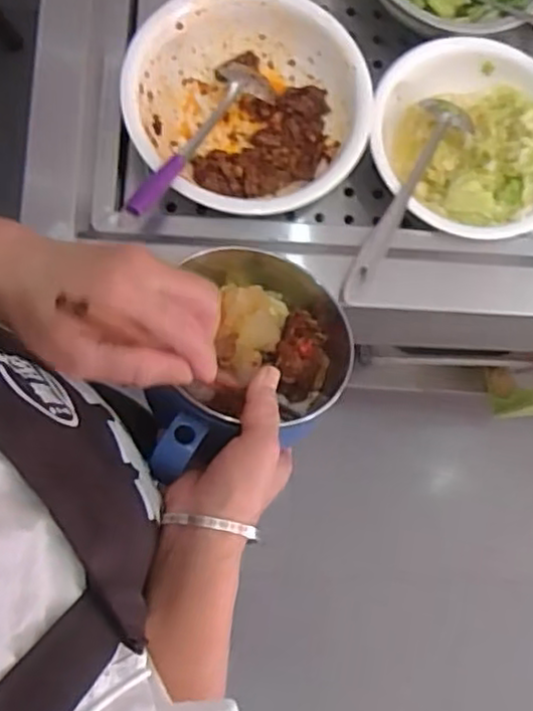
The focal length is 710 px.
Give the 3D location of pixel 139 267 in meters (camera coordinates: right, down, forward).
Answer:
(-0.065, -0.045, 0.359)

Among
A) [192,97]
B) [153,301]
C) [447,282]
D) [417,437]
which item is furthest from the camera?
[417,437]

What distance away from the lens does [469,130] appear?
0.772 metres

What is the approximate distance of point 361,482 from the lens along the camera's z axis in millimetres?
1566

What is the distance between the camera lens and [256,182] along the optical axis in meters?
0.748

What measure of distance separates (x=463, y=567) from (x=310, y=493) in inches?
14.80

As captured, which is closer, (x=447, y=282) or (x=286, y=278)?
(x=286, y=278)

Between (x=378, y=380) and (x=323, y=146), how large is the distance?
70.6 cm

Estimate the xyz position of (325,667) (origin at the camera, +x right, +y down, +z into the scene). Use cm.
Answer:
(13.9, 73.8, 165.9)

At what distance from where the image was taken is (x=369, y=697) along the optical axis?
1722 mm

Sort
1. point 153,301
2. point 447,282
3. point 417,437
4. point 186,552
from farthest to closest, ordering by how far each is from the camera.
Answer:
point 417,437, point 447,282, point 186,552, point 153,301

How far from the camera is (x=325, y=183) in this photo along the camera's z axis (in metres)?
0.706

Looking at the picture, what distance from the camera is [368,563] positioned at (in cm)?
158.4

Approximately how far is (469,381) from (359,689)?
2.742 ft

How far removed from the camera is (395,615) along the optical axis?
1628 mm

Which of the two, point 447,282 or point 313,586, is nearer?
point 447,282

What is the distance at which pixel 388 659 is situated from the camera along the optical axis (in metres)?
1.711

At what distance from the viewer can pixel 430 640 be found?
1629mm

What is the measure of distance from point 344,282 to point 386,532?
1020mm

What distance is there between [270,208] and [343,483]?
991 mm

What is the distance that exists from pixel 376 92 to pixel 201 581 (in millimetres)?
553

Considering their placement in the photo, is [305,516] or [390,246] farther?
[305,516]

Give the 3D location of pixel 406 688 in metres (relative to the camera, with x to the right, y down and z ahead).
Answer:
(0.339, 0.805, 1.699)
